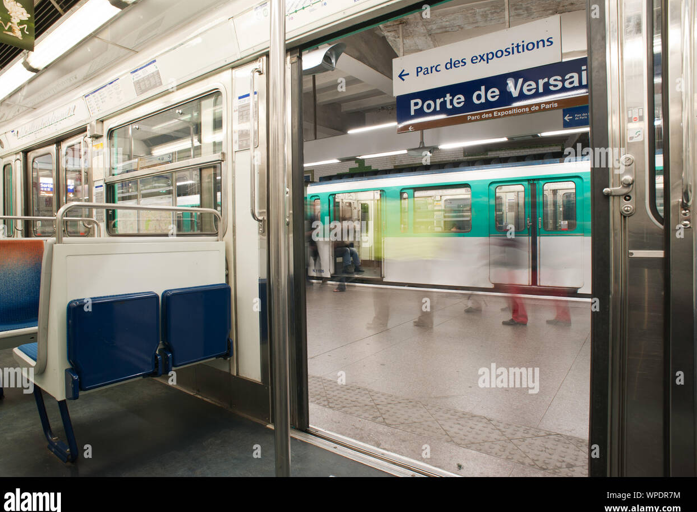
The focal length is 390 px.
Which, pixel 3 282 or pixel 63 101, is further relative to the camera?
pixel 63 101

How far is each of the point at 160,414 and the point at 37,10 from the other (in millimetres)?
3792

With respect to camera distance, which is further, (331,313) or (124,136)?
(331,313)

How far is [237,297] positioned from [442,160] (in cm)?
1212

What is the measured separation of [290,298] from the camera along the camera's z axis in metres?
2.50

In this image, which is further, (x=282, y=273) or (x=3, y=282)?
(x=3, y=282)

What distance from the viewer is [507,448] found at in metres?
2.32

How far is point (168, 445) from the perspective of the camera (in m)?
2.31

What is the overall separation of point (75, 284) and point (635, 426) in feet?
8.50

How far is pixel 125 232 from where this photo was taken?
161 inches

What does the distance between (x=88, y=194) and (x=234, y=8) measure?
288cm

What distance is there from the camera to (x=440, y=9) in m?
5.41

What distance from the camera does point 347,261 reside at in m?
9.15

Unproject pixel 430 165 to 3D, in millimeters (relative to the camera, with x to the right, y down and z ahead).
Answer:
(1620, -1787, 7793)

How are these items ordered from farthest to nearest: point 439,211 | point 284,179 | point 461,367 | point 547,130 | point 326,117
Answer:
point 326,117
point 439,211
point 547,130
point 461,367
point 284,179

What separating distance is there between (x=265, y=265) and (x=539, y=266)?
5685 mm

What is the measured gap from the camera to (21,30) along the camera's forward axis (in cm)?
320

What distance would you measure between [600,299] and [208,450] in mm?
2159

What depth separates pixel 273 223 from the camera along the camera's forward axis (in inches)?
42.3

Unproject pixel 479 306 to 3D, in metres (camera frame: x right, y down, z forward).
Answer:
(2.19, 0.85, 6.62)

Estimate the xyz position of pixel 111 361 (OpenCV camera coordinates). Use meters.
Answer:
(-1.25, 0.56, 2.05)

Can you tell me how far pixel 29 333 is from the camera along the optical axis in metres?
2.66

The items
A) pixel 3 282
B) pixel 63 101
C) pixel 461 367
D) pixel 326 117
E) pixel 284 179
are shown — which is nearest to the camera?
pixel 284 179
